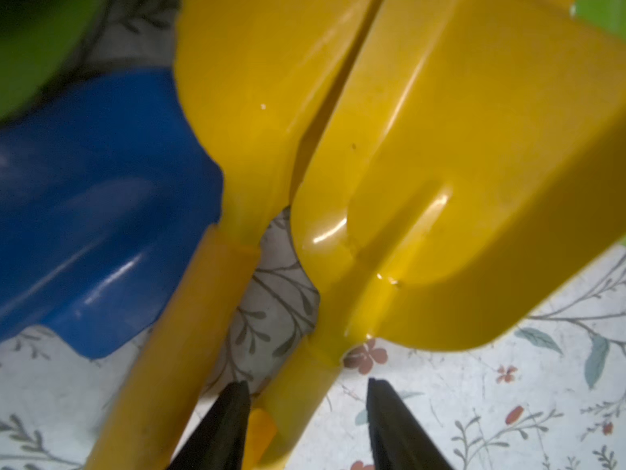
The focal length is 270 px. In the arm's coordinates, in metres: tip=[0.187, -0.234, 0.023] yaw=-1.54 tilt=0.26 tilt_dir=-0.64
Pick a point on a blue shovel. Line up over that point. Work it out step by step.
Blue shovel: pixel (65, 209)
Where the gripper would land: (303, 393)
Error right in the image ≈ -0.062 m
Error up in the image ≈ 0.063 m
Image right, in the arm's axes = (cos(yaw), sin(yaw)) = (cos(-1.54), sin(-1.54)) = (0.031, -1.000)
Image up, in the arm's axes = (-sin(yaw), cos(yaw)) = (1.000, 0.031)
Move = error right · image right + error up · image up = -0.062 · (0.031, -1.000) + 0.063 · (1.000, 0.031) = (0.061, 0.064) m
New position = tip + move = (0.187, -0.234) + (0.061, 0.064) = (0.248, -0.170) m
Length of the move = √(0.061² + 0.064²) = 0.088 m
Lined up before the move (within 0.02 m)? 0.088 ≥ 0.02, so no
